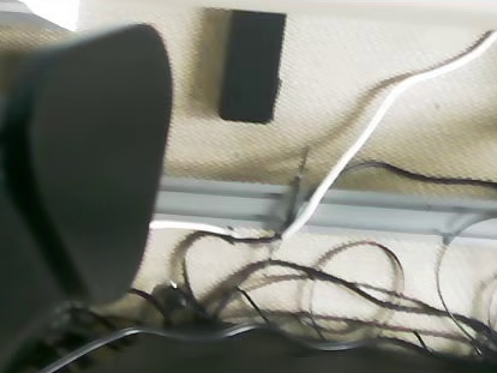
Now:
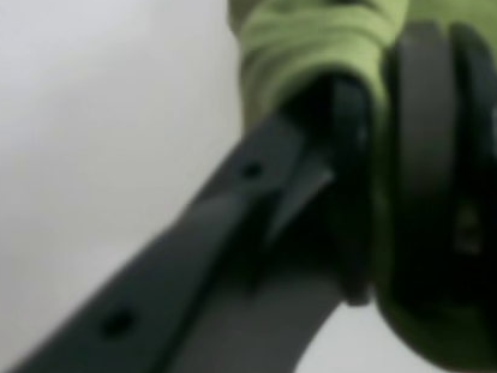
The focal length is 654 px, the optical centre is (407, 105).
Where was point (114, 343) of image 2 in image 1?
on the gripper
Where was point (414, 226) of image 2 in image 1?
moved
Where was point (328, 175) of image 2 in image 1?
on the gripper
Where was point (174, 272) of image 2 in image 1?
on the gripper
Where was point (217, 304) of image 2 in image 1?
on the gripper
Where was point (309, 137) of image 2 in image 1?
on the gripper
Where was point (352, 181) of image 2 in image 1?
on the gripper
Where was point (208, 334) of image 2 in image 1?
on the gripper
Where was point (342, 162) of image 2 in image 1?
on the gripper
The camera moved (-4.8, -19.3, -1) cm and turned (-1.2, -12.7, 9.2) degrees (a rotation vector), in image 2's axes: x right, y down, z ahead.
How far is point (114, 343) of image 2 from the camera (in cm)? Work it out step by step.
Same point in image 1: it moves with the camera, so can't triangulate
Depth by eye ≈ 6.0 cm
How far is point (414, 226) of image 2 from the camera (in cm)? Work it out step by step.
Same point in image 1: it moved, so can't triangulate
Depth by eye ≈ 9.9 cm
